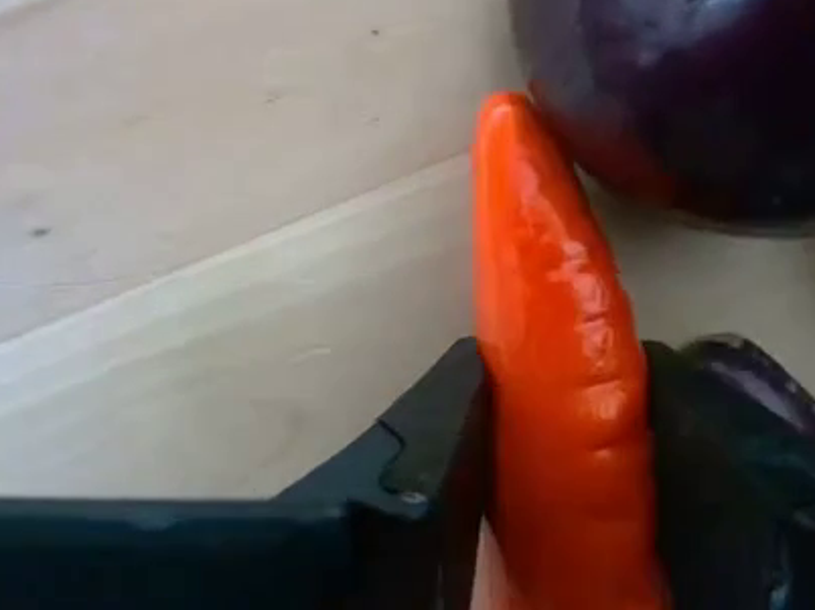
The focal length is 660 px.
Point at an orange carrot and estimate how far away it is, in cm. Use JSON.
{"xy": [554, 319], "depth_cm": 8.8}
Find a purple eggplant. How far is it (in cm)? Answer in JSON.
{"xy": [789, 37], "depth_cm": 7.0}
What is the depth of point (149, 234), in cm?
11.4
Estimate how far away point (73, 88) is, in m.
0.111
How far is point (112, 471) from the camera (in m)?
0.119
